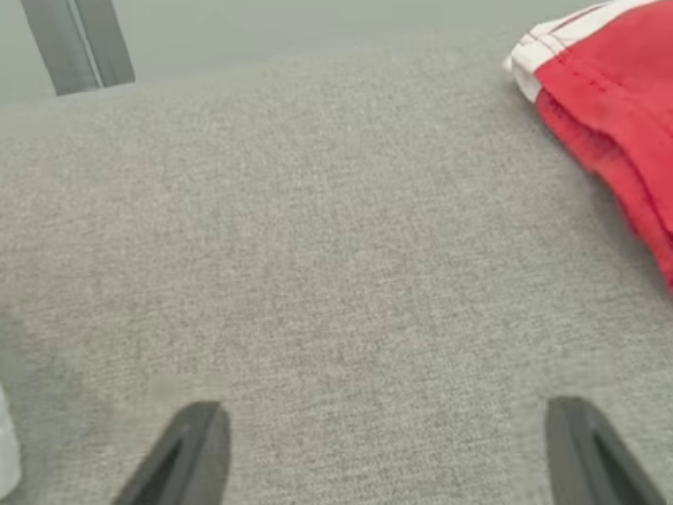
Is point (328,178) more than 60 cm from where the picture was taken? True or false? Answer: false
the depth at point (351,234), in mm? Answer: It's about 266 mm away.
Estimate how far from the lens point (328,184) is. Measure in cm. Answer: 29.5 cm, roughly.
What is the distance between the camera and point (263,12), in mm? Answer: That's 749 mm.
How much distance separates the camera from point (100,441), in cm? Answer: The camera is 20.3 cm from point (100,441).
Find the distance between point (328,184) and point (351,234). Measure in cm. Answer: That's roughly 3.5 cm.
